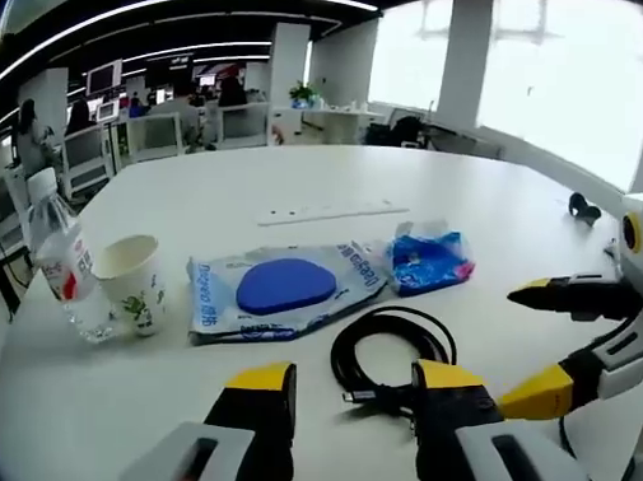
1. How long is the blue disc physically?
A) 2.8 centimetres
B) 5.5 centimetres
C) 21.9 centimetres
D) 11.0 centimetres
D
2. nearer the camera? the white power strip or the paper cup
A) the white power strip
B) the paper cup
B
